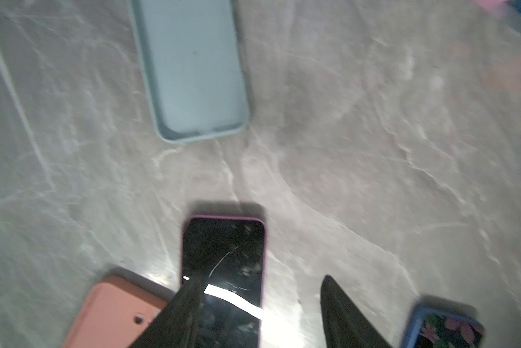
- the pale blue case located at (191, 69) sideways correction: left 5.5 centimeters
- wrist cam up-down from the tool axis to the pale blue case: up 9.0 centimeters
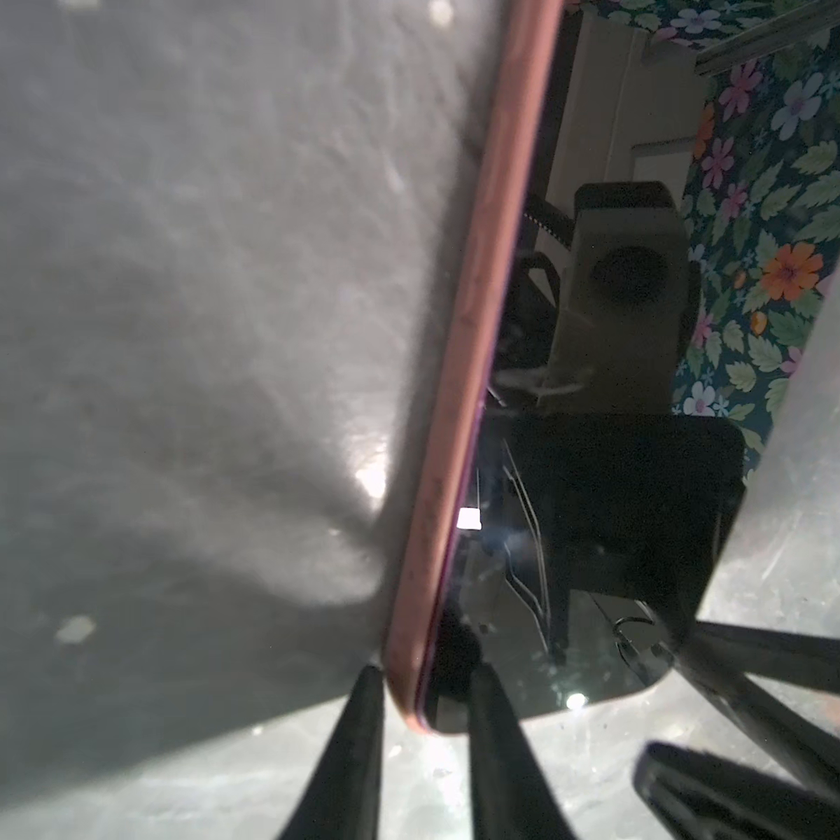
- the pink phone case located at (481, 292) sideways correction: right 0.9 centimeters
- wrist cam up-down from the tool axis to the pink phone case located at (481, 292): up 7.2 centimeters
